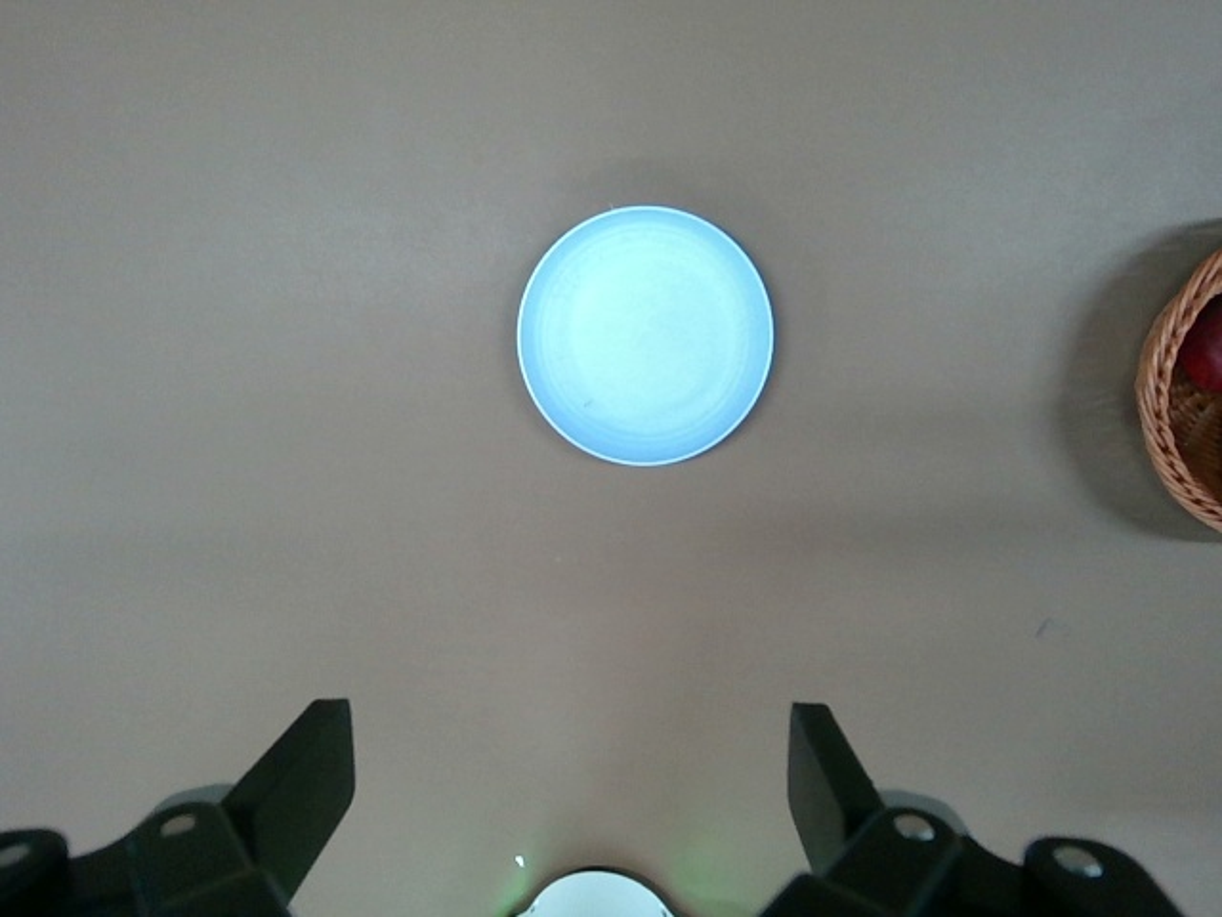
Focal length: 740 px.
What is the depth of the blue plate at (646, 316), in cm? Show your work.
Real size: about 19.9 cm
Edge pixels: (645, 207), (645, 465)
Apparent size = 465 - 207 = 258 px
Distance = focal length * real size / apparent size = 740 * 19.9 / 258 = 57.1 cm
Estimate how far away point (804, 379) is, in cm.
59.5
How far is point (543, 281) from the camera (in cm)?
57.8
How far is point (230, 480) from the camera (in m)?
0.652
